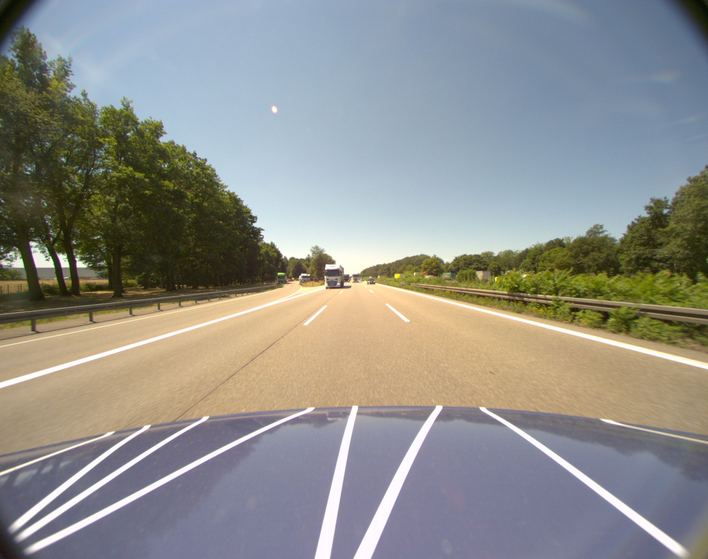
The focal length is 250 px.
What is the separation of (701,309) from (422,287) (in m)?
20.6

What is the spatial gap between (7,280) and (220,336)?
43655 millimetres

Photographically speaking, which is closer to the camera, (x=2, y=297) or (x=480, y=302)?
(x=480, y=302)

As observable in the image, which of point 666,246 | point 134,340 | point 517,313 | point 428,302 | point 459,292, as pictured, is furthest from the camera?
point 666,246

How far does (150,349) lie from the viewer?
6.43 meters

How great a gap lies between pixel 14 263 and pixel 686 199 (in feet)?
277

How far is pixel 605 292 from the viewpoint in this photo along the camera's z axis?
311 inches

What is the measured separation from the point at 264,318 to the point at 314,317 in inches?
90.1

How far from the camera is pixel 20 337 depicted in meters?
8.74

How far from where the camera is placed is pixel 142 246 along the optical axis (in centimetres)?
2916

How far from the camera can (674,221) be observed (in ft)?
123

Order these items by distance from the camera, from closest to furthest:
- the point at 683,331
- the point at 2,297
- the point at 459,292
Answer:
the point at 683,331 → the point at 459,292 → the point at 2,297

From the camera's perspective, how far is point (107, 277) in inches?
1844

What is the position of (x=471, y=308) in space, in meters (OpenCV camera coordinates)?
(5.68, 1.27, 12.18)

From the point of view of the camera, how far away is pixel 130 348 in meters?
6.53

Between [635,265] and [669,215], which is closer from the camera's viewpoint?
[669,215]

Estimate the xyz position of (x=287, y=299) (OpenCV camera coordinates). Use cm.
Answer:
(-579, 146, 2122)

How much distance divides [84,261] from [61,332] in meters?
51.7

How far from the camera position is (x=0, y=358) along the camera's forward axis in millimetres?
6035

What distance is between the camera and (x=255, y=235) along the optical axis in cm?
5804

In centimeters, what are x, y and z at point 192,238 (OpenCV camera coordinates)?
(-2161, -583, 3293)

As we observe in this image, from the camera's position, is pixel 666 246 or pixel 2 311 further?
pixel 666 246

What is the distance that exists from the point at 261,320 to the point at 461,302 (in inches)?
440
